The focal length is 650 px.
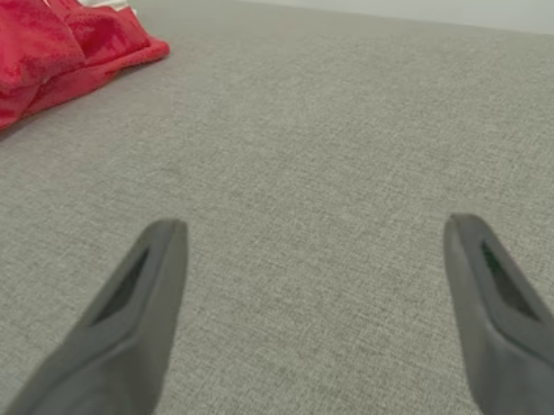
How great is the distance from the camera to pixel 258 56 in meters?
0.422

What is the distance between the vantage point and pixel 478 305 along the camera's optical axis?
0.088 metres

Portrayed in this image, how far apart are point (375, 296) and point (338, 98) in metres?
0.153

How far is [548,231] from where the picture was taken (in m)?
0.234

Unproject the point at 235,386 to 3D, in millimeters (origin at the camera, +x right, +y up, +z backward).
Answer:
(-13, -60, -214)

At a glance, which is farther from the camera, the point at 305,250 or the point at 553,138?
the point at 553,138

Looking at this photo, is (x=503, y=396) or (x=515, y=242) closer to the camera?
(x=503, y=396)

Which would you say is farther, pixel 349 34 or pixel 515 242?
pixel 349 34

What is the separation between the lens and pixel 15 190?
0.342m

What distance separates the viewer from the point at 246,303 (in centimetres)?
24.0

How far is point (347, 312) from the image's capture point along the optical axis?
0.225m

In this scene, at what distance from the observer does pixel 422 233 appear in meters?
0.248

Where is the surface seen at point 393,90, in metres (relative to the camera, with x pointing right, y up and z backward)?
(0.064, 0.064, -0.347)

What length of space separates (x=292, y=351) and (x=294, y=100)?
0.178 meters

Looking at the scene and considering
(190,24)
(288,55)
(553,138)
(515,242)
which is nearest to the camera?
(515,242)

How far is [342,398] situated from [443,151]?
13.6 centimetres

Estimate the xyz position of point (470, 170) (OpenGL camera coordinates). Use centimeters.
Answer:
(8.5, 1.6, -27.3)

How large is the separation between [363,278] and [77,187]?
0.164m

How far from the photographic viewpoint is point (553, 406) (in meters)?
0.072

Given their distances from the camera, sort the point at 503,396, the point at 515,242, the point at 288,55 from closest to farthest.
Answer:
the point at 503,396, the point at 515,242, the point at 288,55

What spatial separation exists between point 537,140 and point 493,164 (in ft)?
0.095

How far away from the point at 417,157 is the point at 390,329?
0.100 metres

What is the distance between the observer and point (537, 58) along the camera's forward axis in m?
0.357
